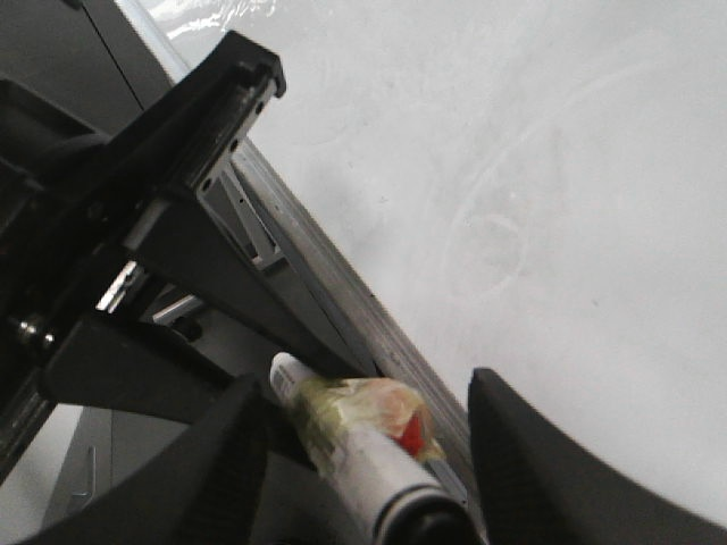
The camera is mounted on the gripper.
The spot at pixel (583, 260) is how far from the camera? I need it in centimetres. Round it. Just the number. 21
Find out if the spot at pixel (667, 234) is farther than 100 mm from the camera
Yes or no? Yes.
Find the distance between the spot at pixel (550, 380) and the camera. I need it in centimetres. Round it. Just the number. 21
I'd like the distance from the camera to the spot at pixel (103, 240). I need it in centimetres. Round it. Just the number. 15
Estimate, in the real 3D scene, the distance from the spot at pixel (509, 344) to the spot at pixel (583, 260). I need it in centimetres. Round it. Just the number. 4
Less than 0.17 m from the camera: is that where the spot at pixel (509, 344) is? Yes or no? No.
